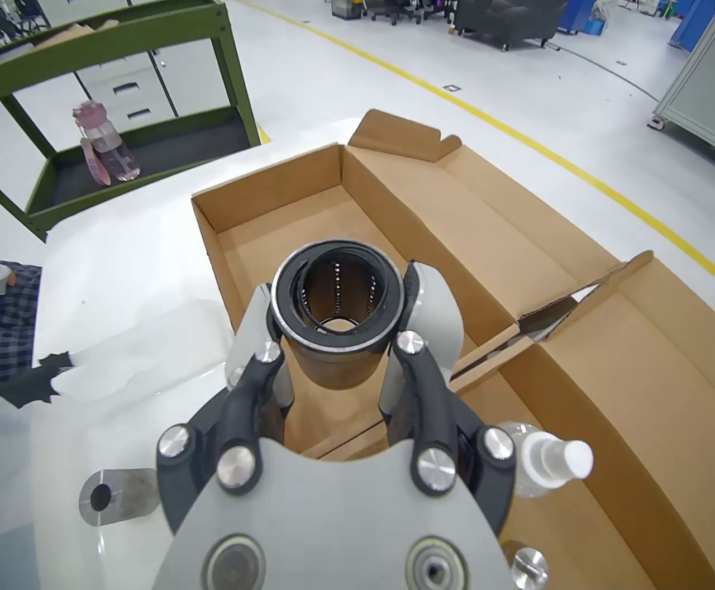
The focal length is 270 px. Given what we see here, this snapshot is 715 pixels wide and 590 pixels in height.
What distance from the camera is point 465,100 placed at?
1.90 metres

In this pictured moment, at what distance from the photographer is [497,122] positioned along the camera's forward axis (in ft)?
5.64

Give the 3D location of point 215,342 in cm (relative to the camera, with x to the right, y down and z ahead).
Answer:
(-12.6, 5.4, 25.4)

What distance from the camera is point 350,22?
311.4cm

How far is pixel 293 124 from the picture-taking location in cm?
170.2

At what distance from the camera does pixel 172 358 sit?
24.1 centimetres

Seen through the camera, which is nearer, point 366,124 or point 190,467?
point 190,467

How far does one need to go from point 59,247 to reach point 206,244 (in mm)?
314

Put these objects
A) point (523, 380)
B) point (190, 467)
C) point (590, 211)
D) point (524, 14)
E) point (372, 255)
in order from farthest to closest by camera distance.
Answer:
point (524, 14)
point (590, 211)
point (523, 380)
point (372, 255)
point (190, 467)

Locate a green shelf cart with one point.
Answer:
(111, 48)

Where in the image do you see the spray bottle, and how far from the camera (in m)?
[544,458], 0.117 m

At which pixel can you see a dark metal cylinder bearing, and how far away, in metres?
(335, 363), 0.102 metres

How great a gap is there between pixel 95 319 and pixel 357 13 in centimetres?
451.1

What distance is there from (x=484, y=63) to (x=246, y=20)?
3100 millimetres

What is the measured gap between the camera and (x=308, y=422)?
0.801ft

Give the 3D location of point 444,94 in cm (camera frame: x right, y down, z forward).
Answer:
(74.1, -145.6, 195.3)

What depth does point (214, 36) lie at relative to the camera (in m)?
0.53

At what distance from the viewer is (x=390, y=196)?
31.5 centimetres

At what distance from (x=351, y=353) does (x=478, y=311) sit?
0.652 ft

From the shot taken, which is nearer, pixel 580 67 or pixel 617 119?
pixel 617 119
